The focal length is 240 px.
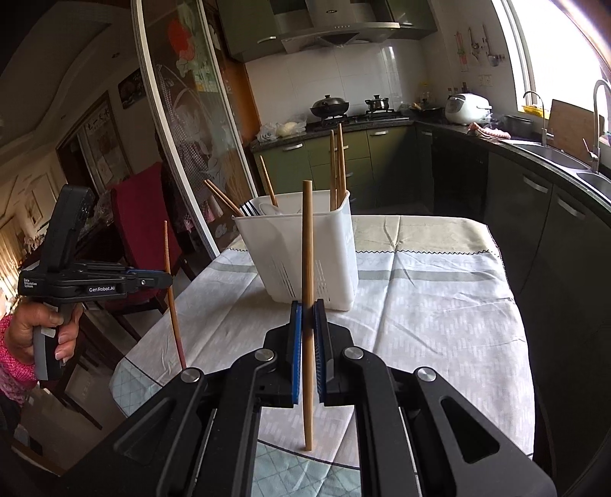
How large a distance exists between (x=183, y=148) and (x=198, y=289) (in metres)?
0.725

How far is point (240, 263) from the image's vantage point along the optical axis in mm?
492

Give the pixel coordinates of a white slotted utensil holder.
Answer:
[298,253]

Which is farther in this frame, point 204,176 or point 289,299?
point 204,176

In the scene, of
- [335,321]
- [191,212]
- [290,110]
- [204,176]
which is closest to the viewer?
[335,321]

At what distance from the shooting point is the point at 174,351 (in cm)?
32.3

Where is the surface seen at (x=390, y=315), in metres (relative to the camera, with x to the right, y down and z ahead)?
(0.117, 0.085, 0.293)

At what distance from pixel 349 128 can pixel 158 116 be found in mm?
1294

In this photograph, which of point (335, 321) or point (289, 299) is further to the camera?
point (289, 299)

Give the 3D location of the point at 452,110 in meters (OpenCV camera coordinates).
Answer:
(0.939, -0.895, 1.057)

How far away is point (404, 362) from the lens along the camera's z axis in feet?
0.767

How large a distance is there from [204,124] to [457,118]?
58.08 inches

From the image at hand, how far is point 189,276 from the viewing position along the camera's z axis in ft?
4.562

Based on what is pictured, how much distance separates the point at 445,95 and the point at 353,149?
1.033 metres

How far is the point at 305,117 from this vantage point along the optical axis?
76.32 inches

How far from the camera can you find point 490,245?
0.339 metres

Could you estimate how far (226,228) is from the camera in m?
1.187

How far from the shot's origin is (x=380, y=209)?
1.879 meters
